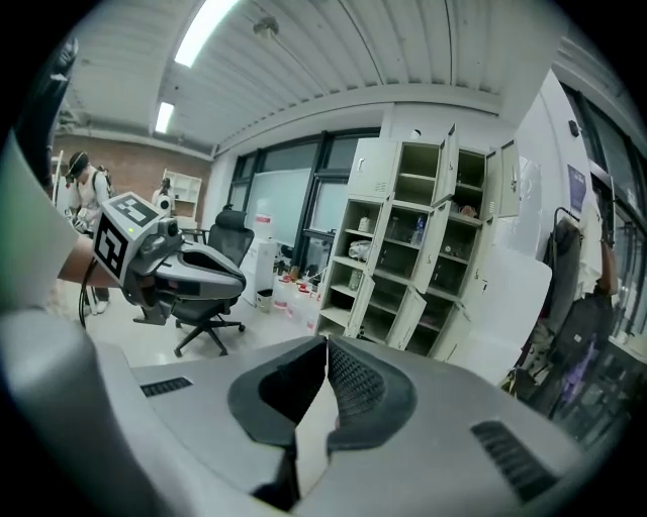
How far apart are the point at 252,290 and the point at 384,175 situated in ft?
6.176

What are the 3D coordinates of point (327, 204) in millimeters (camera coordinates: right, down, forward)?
(28, -768, 2040)

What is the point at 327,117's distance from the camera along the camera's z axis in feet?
5.200

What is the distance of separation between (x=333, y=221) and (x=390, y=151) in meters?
1.226

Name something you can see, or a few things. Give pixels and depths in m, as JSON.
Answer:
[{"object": "lockers", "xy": [404, 252], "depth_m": 1.207}]

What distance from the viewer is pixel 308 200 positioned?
82.10 inches

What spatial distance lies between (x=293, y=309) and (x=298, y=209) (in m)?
1.467

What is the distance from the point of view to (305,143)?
2196 mm

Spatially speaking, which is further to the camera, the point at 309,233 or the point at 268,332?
the point at 309,233

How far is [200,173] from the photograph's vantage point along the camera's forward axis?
3.255 metres

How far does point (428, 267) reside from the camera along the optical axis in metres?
0.617

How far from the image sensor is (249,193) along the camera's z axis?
2.947m

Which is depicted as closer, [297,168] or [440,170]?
[440,170]

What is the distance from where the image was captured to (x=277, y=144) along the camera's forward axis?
8.184ft

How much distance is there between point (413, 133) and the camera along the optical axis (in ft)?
2.520

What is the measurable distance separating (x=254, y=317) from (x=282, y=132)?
291.9 cm

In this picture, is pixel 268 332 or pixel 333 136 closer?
pixel 268 332

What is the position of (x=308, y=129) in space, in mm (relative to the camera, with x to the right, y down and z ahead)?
(-248, -2013, 1936)
